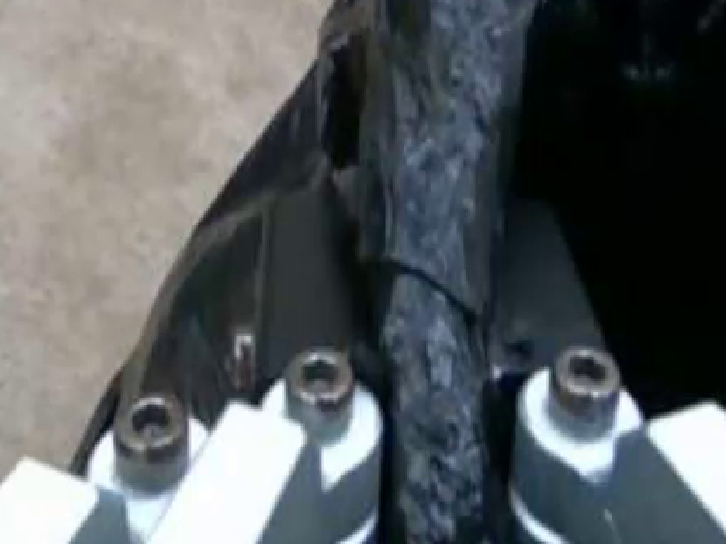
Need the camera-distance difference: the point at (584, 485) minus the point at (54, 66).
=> -481 millimetres
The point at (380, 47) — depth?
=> 113 millimetres
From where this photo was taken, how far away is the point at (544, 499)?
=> 91 millimetres
